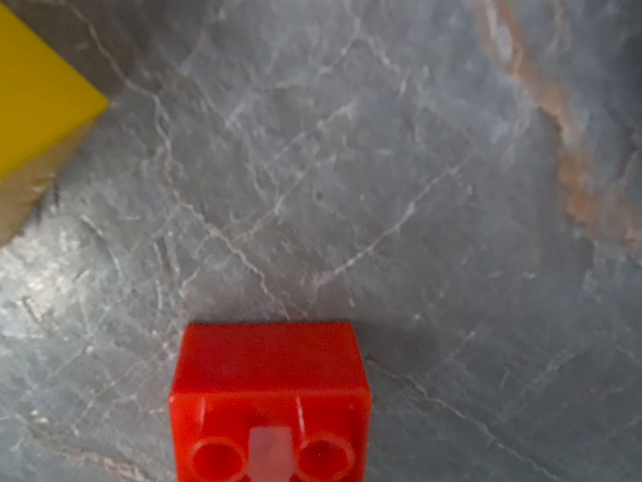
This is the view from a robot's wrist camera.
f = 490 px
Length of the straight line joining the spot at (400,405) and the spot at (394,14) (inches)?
approx 2.7 in
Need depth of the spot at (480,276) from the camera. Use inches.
It's 3.7 in away.
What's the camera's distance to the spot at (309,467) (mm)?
Somewhere near 78 mm.
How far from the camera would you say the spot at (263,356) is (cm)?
Its depth is about 8.4 cm.
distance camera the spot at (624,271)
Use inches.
Roughly 3.8 in.
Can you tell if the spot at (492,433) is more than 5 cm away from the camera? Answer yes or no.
Yes.
